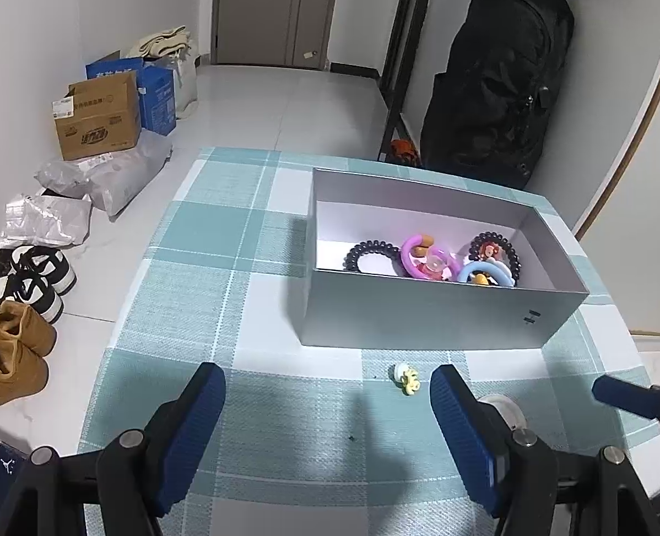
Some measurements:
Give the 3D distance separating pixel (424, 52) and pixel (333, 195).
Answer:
Straight line: 123 cm.
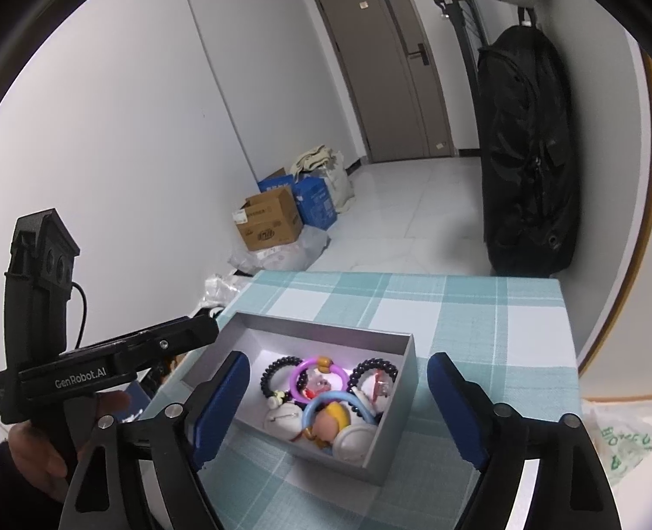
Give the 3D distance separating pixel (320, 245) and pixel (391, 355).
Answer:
Straight line: 110 cm.
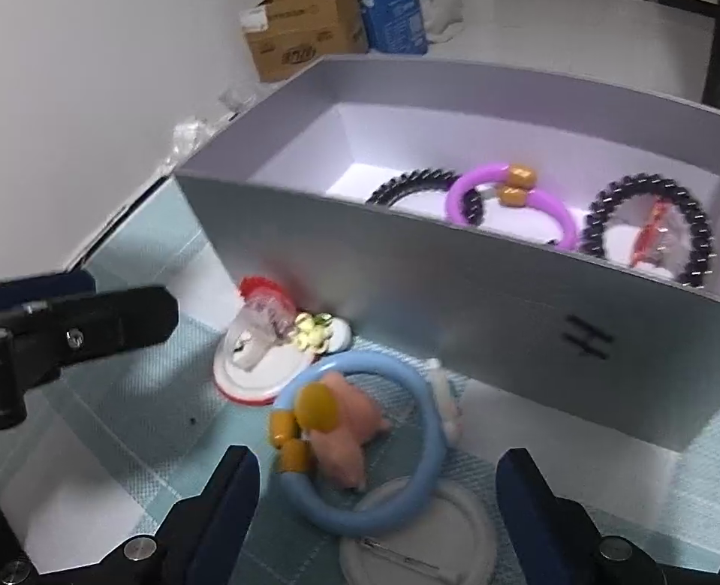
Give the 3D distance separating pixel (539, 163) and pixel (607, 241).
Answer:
Straight line: 4 cm.
